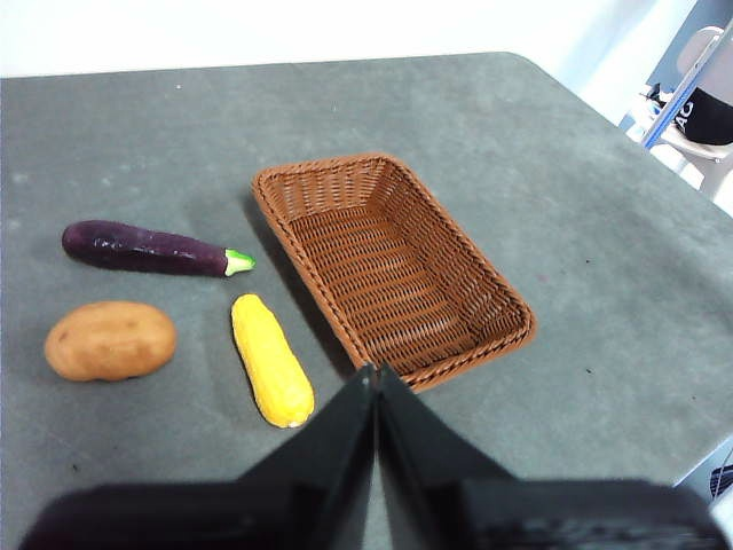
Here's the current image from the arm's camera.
To move the view from the bumpy yellow squash over to the purple eggplant, should the camera pan right or left? left
Two boxes are each made to snugly fit one item, the wicker basket at x=414, y=300 or the potato. Which box is made for the wicker basket at x=414, y=300, the bigger box or the smaller box? the bigger box
When grasped by the same hand, would the potato stick out further from the fingers than the wicker basket at x=414, y=300? no
If the photo were cut vertically halfway between the purple eggplant and the bumpy yellow squash, would the bumpy yellow squash be on the right or left piece? right
Suppose the wrist-camera picture is spun 180 degrees. Of the purple eggplant or the bumpy yellow squash, which ends up closer to the image's top? the bumpy yellow squash
